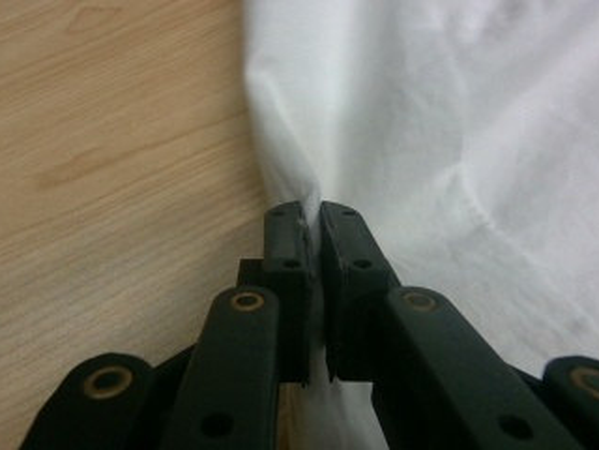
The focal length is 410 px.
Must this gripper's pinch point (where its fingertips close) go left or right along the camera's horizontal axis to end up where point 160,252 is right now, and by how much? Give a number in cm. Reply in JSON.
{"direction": "left", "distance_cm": 4.1}

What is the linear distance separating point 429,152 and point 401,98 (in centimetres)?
2.1

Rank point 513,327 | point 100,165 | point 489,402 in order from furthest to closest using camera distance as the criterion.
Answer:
point 100,165 → point 513,327 → point 489,402

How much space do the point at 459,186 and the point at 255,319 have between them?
0.235 feet

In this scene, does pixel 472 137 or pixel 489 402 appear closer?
pixel 489 402

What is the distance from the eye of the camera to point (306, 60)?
5.22 inches

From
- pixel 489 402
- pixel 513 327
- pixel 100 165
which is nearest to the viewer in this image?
pixel 489 402

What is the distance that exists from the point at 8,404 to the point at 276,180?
0.285ft

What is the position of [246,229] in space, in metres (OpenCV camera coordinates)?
(-0.016, 0.001, 0.118)

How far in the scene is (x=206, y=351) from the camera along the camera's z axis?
0.06m

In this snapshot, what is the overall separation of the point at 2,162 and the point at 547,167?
6.34 inches

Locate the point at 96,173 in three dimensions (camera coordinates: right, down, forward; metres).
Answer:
(-0.063, -0.016, 0.121)

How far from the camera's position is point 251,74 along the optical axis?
0.427ft

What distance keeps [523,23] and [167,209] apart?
13.7 centimetres

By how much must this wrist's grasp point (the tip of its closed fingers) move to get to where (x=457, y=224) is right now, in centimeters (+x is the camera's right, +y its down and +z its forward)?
(3.9, -0.8, -0.7)

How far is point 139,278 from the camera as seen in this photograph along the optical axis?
0.11 meters

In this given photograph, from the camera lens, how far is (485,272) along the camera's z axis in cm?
10.2

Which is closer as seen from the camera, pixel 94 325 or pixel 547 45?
pixel 94 325

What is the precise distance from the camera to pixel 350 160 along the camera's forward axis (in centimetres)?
11.6

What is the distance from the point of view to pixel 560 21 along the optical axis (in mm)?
154

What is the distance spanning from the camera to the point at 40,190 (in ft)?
0.38

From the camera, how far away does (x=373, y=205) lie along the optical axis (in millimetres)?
108

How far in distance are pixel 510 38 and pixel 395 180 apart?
7.6 cm

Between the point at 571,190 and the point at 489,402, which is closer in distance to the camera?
the point at 489,402

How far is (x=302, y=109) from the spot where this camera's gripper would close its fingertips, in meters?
0.04

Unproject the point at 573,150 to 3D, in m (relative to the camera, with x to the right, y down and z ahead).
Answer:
(0.085, -0.023, 0.132)

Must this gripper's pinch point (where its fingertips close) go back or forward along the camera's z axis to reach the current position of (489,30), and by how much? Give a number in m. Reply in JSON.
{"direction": "forward", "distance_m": 0.029}
